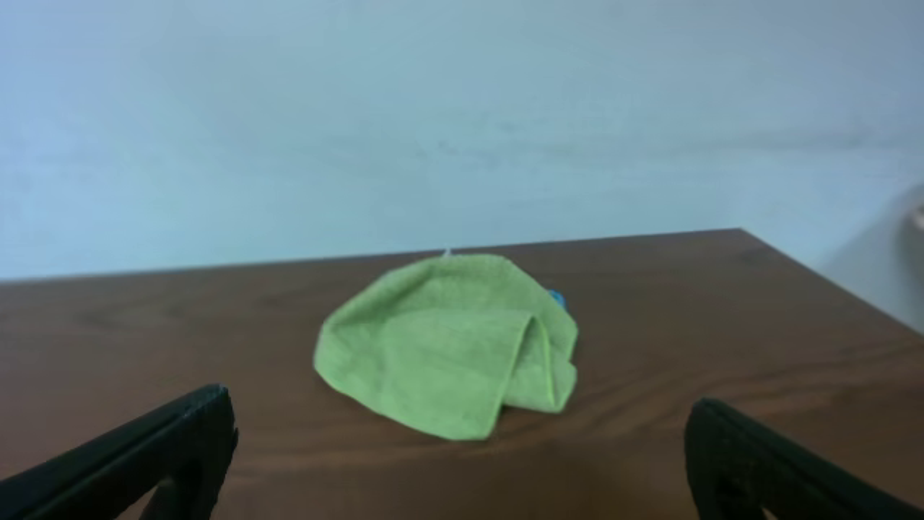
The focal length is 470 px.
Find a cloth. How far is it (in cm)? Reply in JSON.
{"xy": [448, 344], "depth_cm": 41.8}
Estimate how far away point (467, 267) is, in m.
0.483
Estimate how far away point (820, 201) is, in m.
0.763
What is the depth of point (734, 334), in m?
0.486
